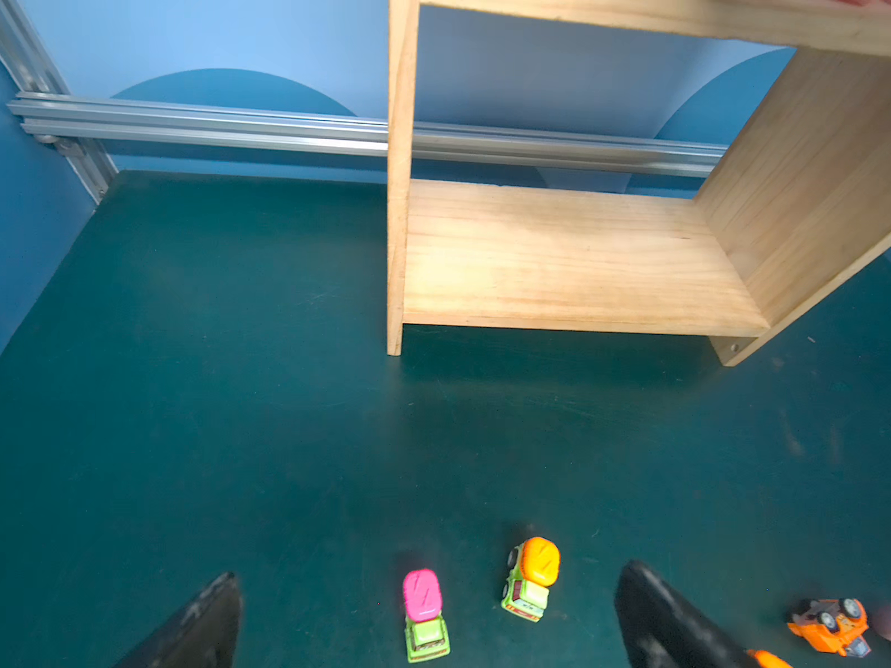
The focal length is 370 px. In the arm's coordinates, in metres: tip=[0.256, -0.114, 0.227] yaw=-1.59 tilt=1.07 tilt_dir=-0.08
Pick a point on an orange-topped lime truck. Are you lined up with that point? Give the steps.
Orange-topped lime truck: at (530, 578)
Going straight down, the gripper lands at: (389, 625)
Error right in the picture ≈ 0.100 m
Error up in the picture ≈ 0.025 m
Picture right, in the arm's axes = (cos(yaw), sin(yaw)) = (cos(-1.59), sin(-1.59)) = (-0.019, -1.000)
Picture up, in the arm's axes = (-sin(yaw), cos(yaw)) = (1.000, -0.019)
Move = error right × picture right + error up × picture up = 0.100 × (-0.019, -1.000) + 0.025 × (1.000, -0.019) = (0.023, -0.100) m
New position = tip + move = (0.256, -0.114) + (0.023, -0.100) = (0.279, -0.214) m
Distance to move = √(0.023² + (-0.100)²) = 0.103 m
Lined up (within 0.02 m)? 0.103 ≥ 0.02, so no
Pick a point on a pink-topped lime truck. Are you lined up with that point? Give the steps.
Pink-topped lime truck: at (425, 615)
Going straight down, the gripper lands at: (389, 625)
Error right in the picture ≈ 0.023 m
Error up in the picture ≈ 0.004 m
Picture right, in the arm's axes = (cos(yaw), sin(yaw)) = (cos(-1.59), sin(-1.59)) = (-0.019, -1.000)
Picture up, in the arm's axes = (-sin(yaw), cos(yaw)) = (1.000, -0.019)
Move = error right × picture right + error up × picture up = 0.023 × (-0.019, -1.000) + 0.004 × (1.000, -0.019) = (0.004, -0.023) m
New position = tip + move = (0.256, -0.114) + (0.004, -0.023) = (0.260, -0.137) m
Distance to move = √(0.004² + (-0.023)²) = 0.023 m
Lined up (within 0.02 m)? 0.023 ≥ 0.02, so no
